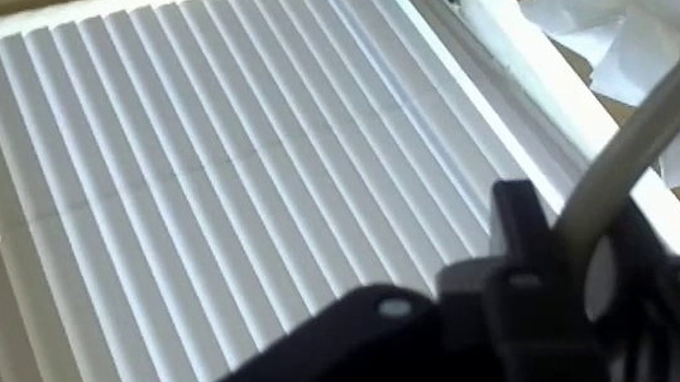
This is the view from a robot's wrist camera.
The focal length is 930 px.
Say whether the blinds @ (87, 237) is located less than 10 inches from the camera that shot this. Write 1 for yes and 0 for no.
0

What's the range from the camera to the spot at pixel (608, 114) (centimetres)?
Maybe 70.1 centimetres.

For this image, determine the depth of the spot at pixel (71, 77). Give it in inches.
Approximately 29.3 inches.

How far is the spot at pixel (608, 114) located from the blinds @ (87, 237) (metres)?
Looks like 0.395 metres.

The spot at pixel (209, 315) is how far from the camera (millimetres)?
The camera is 644 millimetres from the spot at pixel (209, 315).

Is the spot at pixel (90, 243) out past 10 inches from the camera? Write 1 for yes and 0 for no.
1

